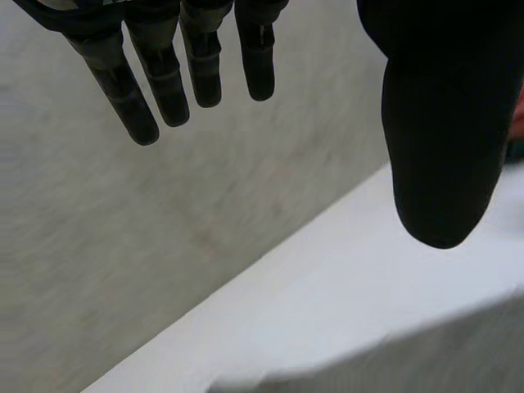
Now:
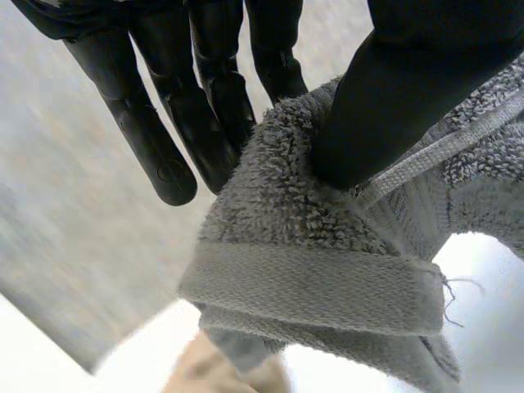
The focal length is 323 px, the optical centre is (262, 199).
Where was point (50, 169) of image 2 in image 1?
out of view
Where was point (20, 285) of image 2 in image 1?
out of view
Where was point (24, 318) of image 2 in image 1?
out of view
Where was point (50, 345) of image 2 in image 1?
out of view
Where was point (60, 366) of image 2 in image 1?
out of view
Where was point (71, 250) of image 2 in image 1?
out of view
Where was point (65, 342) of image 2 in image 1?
out of view
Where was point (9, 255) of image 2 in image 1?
out of view
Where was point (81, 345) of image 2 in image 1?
out of view
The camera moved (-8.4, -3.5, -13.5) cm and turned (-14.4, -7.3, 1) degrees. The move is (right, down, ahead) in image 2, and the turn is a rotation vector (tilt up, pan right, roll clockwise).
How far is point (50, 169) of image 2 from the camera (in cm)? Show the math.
In image 1: out of view, so can't triangulate
Estimated depth ~ 61.3 cm
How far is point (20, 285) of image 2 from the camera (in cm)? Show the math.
In image 1: out of view, so can't triangulate
Estimated depth ~ 62.4 cm
